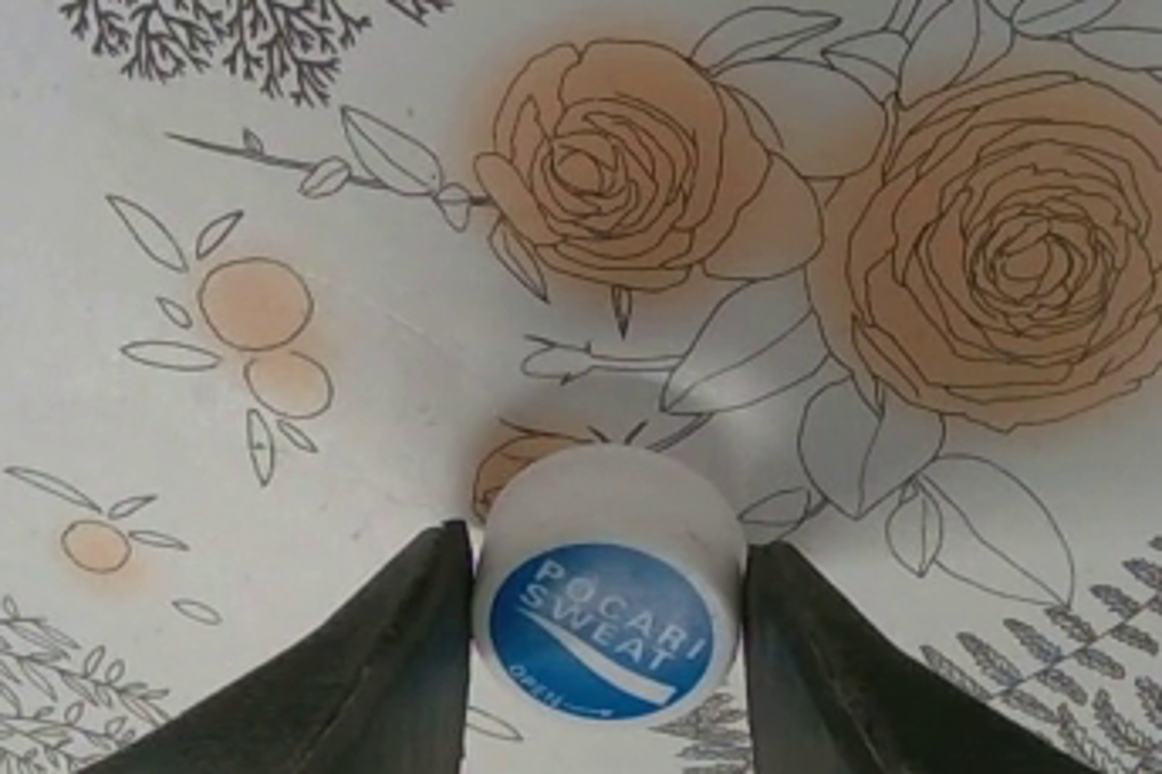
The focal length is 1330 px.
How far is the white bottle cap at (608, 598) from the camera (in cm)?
14.3
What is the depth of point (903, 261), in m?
0.134
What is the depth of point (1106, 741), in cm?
16.3
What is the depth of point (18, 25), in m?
0.130
